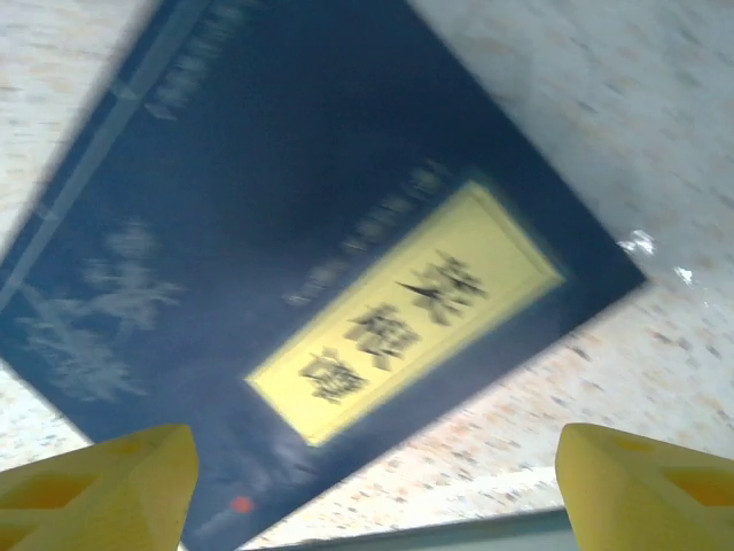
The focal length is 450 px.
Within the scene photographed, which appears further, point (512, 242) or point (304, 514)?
point (304, 514)

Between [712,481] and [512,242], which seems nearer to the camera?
[712,481]

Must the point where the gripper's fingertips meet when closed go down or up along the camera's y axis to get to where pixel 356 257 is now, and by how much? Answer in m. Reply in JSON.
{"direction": "up", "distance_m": 0.041}

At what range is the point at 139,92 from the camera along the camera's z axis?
119mm

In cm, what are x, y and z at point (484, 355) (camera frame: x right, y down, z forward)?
(3.1, 2.0, 11.9)

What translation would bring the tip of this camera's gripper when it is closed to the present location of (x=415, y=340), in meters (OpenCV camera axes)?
(0.011, -0.018, 0.030)

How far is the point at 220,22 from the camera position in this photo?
0.352 ft

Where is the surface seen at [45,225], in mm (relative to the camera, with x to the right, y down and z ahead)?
(-103, -17, 141)

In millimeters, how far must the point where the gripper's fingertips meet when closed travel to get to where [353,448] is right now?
52

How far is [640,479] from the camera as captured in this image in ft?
0.217

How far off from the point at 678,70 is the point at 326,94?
0.263 ft

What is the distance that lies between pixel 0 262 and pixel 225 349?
8.7 centimetres

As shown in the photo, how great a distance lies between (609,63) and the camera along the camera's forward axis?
10.2 centimetres

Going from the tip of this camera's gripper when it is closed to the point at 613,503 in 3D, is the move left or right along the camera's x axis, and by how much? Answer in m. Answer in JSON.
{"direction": "right", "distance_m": 0.039}

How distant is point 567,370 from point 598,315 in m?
0.031

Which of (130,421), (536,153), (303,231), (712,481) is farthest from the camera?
(130,421)

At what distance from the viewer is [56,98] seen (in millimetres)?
131

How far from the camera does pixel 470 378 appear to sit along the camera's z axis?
0.124m

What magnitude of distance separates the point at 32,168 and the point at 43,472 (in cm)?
11.2

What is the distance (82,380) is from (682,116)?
199 millimetres

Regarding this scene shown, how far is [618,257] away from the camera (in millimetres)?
104

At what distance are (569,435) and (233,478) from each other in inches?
4.68

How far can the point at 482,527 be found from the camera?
0.533 feet

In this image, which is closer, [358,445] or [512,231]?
[512,231]

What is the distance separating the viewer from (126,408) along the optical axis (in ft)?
0.523

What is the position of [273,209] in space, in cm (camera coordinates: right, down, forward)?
(-2.6, -1.9, 12.2)

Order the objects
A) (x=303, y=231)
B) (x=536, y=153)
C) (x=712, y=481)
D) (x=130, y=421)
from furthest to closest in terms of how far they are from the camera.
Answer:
(x=130, y=421) > (x=303, y=231) > (x=536, y=153) > (x=712, y=481)
